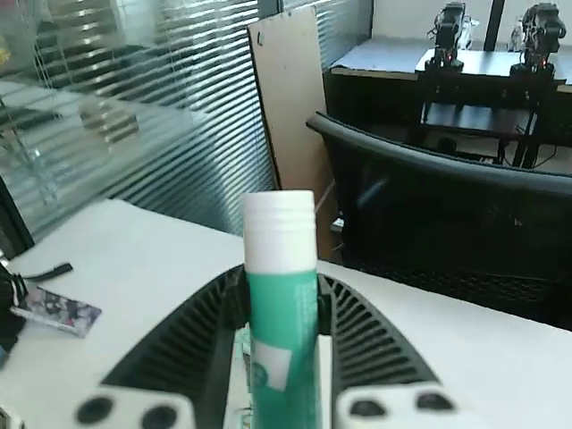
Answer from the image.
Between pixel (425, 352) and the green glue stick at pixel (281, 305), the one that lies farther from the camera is pixel (425, 352).
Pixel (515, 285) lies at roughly 64.9 cm from the camera.
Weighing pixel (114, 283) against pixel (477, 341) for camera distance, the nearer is pixel (477, 341).
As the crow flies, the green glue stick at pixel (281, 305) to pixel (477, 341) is 45.6 cm.
